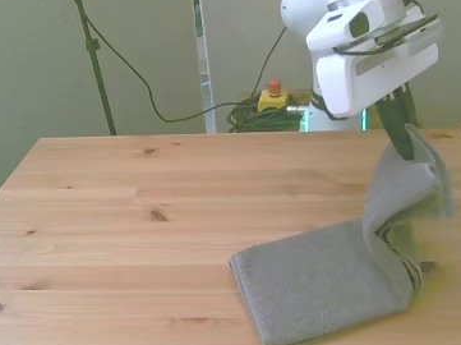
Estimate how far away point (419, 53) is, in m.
0.65
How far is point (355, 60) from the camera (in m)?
0.57
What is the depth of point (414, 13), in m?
0.64
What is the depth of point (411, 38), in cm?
64.3
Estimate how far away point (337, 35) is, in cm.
55.4
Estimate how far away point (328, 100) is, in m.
0.59
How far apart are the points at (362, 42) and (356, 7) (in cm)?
4.2
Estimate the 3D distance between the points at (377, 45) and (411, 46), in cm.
7.0
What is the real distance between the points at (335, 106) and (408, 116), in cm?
12.0
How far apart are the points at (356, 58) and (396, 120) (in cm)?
11.0
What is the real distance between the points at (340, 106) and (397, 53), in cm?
11.4
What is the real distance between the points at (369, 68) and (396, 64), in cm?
4.8
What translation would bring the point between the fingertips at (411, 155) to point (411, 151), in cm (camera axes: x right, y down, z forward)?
-0.5, -0.4, -1.7
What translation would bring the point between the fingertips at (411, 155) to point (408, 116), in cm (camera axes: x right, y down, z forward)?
-1.2, -4.9, -2.3
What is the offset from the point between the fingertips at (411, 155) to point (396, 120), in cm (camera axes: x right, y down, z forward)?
-3.0, -4.3, -3.4
